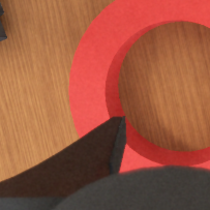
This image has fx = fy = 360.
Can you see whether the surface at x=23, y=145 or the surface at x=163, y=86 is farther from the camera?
The surface at x=23, y=145
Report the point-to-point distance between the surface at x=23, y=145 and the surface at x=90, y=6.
9.6 cm
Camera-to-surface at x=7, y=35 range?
23.4 cm
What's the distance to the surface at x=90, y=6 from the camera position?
21.4 cm
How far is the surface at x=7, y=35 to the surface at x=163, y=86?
10.1 cm
